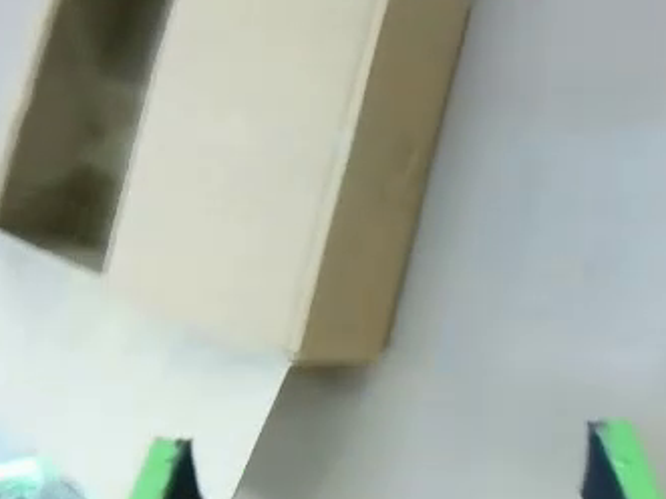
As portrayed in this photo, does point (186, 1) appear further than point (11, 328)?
No

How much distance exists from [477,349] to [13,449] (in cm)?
68.0

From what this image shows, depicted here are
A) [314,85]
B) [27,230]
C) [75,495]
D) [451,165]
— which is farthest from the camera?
[75,495]

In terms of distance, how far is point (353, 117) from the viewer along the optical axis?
379mm

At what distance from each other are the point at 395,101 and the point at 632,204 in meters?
0.150

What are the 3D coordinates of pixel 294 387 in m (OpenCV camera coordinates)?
(-0.027, 0.098, 0.511)

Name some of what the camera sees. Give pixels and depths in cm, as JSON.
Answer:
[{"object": "box", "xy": [280, 143], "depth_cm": 38.7}]

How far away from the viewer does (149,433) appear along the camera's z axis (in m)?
0.421

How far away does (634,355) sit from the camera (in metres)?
0.386

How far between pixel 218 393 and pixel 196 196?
112 mm

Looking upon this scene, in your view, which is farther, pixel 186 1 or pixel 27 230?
pixel 27 230

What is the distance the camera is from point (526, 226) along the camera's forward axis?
1.409ft

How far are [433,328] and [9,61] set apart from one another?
60.1 cm

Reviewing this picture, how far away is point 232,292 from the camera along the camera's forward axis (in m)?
0.391

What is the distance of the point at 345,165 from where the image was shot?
38.2 centimetres

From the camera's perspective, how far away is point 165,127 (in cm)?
40.3

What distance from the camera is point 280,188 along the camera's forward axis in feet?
1.268

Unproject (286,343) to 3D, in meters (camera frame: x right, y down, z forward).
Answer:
(-0.025, 0.050, 0.384)
